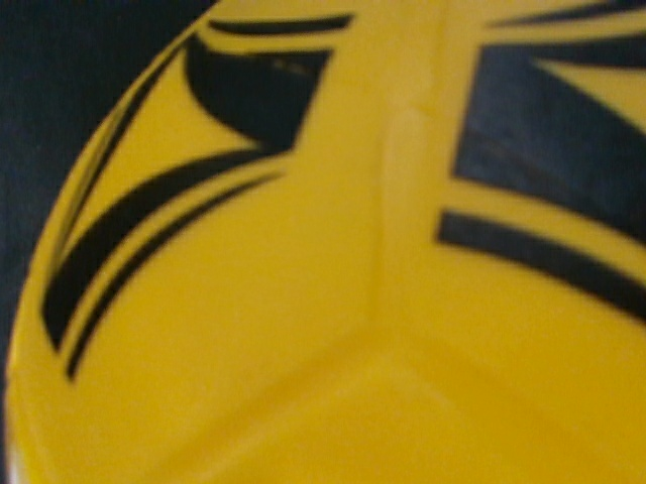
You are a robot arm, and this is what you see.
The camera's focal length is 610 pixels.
* **pixel (162, 34) distance from lens:** 7.1 in
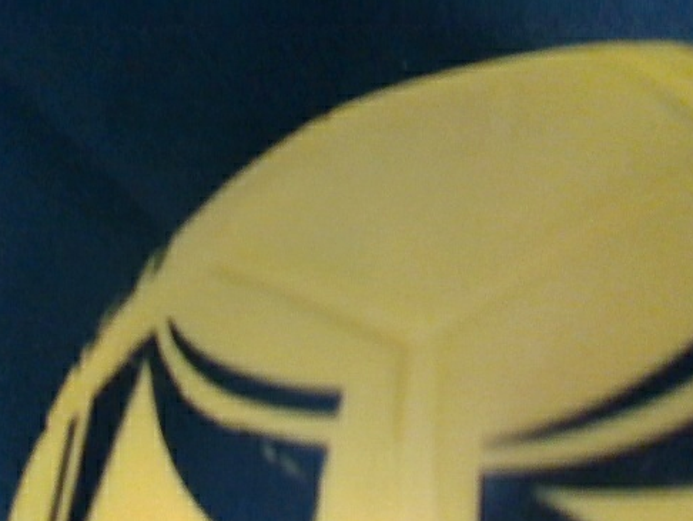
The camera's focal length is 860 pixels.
* **pixel (97, 113) distance from lens:** 7.9 in
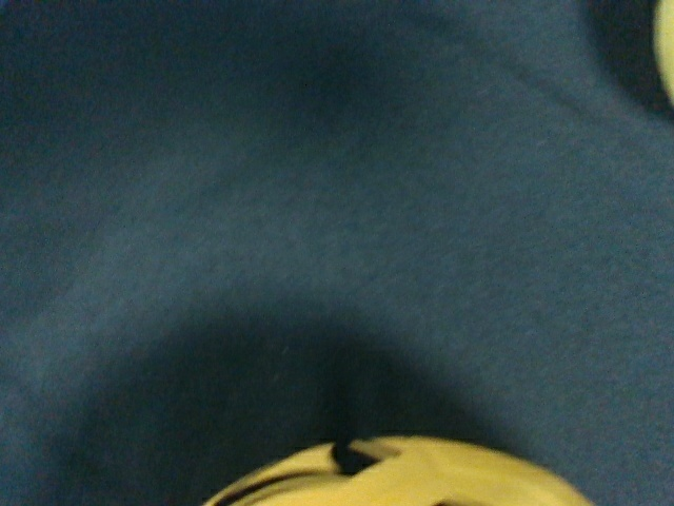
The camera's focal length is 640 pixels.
* **pixel (421, 226) distance from lens:** 8.4 in
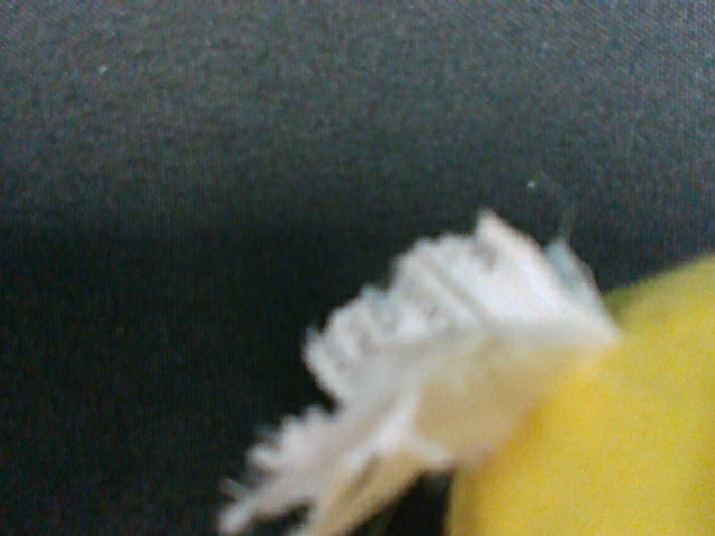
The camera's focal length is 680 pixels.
* **pixel (93, 44) distance from lens:** 3.2 in
